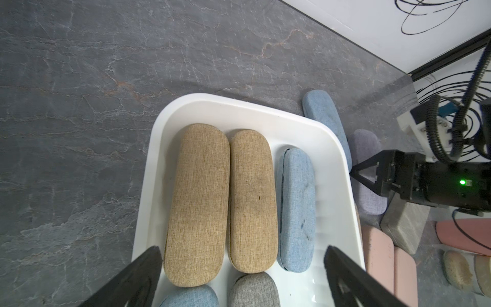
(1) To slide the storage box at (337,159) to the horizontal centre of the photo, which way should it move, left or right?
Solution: left
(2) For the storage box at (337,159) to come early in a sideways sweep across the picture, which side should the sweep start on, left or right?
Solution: right
